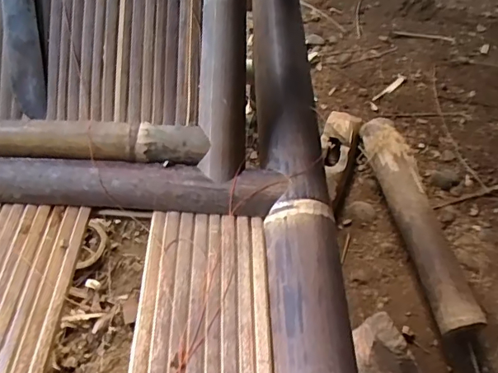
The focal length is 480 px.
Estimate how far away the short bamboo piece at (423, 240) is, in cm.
81.1
